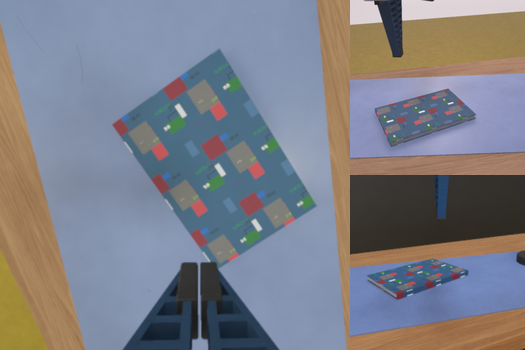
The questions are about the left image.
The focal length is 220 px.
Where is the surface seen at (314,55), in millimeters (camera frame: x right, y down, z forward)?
(136, -115, 204)

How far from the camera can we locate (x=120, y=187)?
9.39 inches

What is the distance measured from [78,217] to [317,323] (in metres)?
0.29

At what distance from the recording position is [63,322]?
265 millimetres

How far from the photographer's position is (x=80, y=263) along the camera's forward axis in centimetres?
25.3

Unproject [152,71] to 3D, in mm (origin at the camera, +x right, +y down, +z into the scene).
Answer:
(-20, -100, 222)

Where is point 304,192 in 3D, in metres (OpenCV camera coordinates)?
(0.129, 0.017, 0.208)

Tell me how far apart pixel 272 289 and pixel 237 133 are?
0.17 m

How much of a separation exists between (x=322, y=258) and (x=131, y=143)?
0.770 ft

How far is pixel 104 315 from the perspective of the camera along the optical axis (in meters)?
0.26

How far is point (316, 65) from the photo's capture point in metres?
0.20

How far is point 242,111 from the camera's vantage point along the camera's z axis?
20.7 centimetres

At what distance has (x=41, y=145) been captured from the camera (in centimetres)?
24.2

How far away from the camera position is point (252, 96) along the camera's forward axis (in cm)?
21.4

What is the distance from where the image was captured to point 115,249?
9.71 inches
